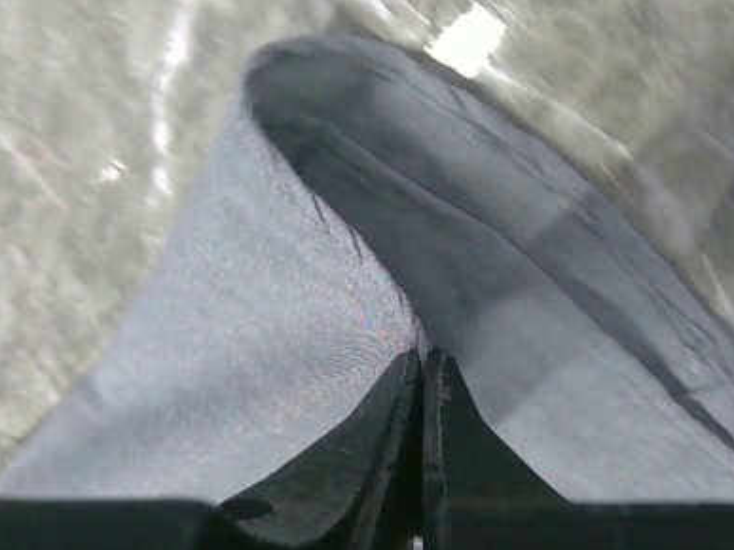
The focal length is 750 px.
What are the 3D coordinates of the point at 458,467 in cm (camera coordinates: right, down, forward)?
(1.1, 2.3, 8.7)

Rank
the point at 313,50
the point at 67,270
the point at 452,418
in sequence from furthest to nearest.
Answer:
the point at 67,270, the point at 313,50, the point at 452,418

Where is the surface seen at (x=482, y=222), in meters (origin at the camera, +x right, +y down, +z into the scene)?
(0.025, -0.011, 0.160)

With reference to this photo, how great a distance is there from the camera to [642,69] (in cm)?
13.2

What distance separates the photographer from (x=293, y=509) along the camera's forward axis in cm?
7.6

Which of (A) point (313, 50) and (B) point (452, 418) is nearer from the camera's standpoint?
(B) point (452, 418)

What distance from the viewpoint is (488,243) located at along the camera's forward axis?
0.161 m

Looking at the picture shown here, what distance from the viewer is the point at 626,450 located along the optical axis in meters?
0.167

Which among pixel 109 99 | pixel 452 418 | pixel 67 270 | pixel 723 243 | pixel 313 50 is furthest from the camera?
pixel 67 270

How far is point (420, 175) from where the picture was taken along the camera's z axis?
0.163 m

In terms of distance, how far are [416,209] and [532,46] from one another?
0.044 metres

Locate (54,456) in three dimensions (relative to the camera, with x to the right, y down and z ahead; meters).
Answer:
(-0.107, 0.062, 0.268)

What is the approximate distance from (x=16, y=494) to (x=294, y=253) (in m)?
0.177

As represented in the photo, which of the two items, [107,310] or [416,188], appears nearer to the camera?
[416,188]

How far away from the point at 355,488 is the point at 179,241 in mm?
131

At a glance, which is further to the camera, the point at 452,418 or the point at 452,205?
the point at 452,205

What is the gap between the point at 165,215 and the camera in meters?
0.198

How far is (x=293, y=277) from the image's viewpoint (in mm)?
186

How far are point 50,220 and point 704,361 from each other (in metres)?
0.176

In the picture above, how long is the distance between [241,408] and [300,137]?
84 mm

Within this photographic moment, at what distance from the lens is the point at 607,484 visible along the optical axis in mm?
173

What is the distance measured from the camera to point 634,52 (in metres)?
0.131

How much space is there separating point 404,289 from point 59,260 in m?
0.108
